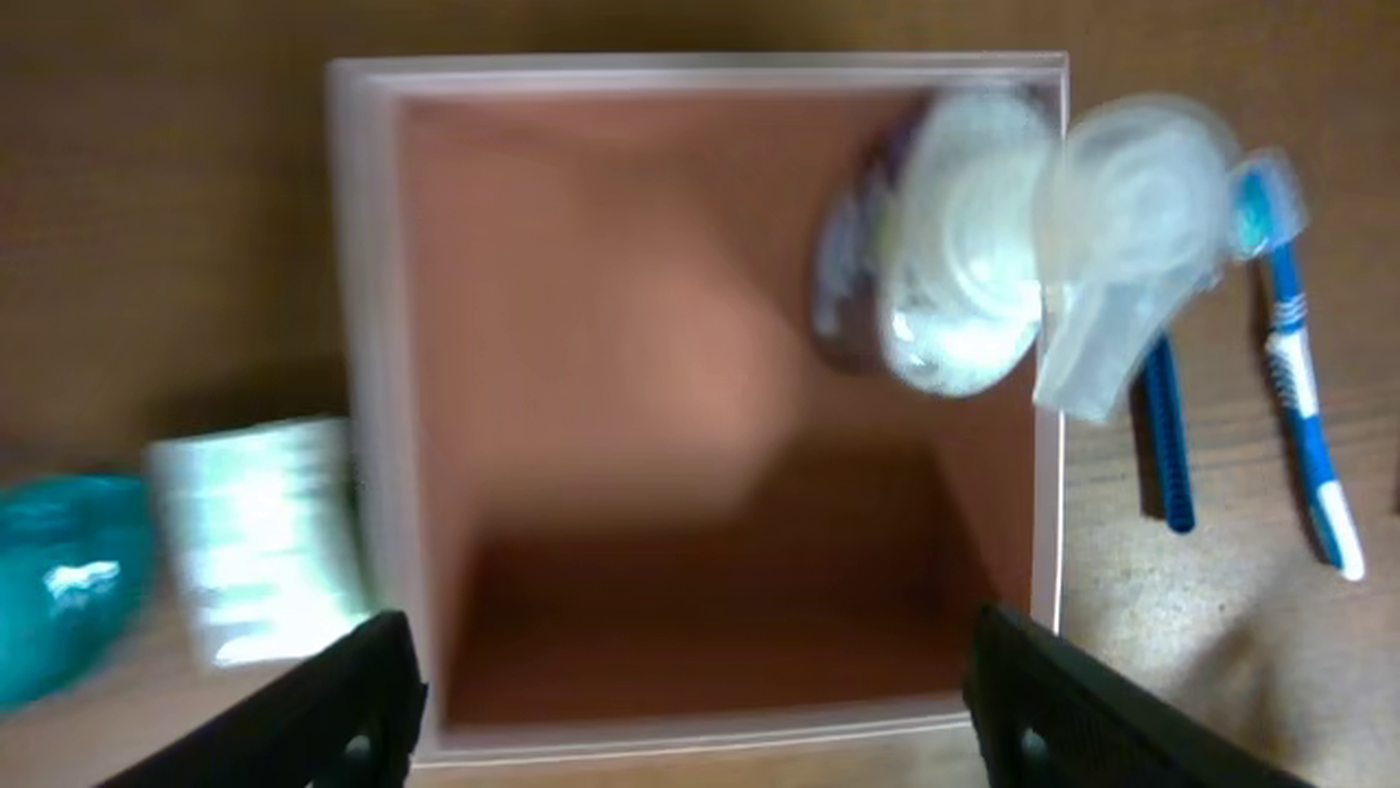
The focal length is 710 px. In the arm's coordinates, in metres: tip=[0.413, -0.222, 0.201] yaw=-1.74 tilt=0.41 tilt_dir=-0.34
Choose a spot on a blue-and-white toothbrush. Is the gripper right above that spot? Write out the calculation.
Blue-and-white toothbrush: at (1272, 204)
Spot straight below the gripper: (668, 448)
Gap right in the image ≈ 0.258 m
Gap up in the image ≈ 0.106 m
Image right, in the arm's axes = (cos(yaw), sin(yaw)) = (cos(-1.74), sin(-1.74)) = (-0.168, -0.986)
Image up, in the arm's axes = (-sin(yaw), cos(yaw)) = (0.986, -0.168)
Move = gap right * image right + gap up * image up = 0.258 * (-0.168, -0.986) + 0.106 * (0.986, -0.168) = (0.061, -0.272) m
New position = tip + move = (0.413, -0.222) + (0.061, -0.272) = (0.474, -0.494) m
Length of the move = sqrt(0.061^2 + (-0.272)^2) = 0.279 m
Lined up (within 0.02 m)? 0.279 >= 0.02, so no
